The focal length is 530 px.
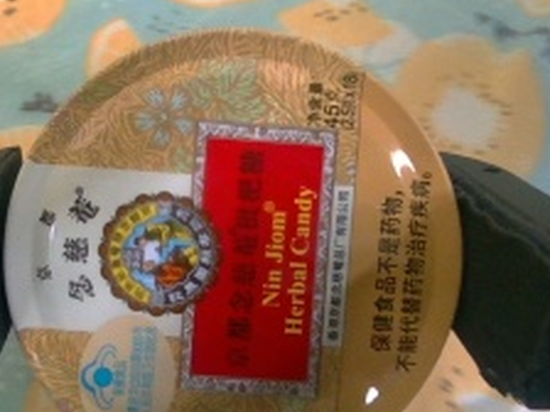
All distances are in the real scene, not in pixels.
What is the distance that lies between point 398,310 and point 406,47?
105 millimetres

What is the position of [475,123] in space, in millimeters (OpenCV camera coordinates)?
(53, -22, 156)

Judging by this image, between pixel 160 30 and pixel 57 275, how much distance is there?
0.328ft

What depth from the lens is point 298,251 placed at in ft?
0.245

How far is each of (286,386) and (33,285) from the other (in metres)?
0.038

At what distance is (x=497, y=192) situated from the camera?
8.2 cm

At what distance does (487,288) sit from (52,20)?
0.127 meters

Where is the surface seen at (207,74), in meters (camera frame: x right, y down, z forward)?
(-0.009, -0.018, 0.073)

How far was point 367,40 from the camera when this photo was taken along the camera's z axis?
0.528 ft

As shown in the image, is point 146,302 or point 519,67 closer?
point 146,302

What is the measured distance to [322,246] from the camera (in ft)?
0.247

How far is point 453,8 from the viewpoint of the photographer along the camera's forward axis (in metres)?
0.168

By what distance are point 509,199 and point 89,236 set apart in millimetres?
58

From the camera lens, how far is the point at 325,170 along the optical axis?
0.249 ft

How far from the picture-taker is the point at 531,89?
0.528 feet

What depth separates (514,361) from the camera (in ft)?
0.240

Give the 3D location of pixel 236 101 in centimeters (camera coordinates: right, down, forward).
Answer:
(-0.5, -1.4, 7.3)

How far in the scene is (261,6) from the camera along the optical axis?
16.0 centimetres

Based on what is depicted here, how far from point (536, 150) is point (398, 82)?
40 millimetres

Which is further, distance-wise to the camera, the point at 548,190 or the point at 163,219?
the point at 548,190
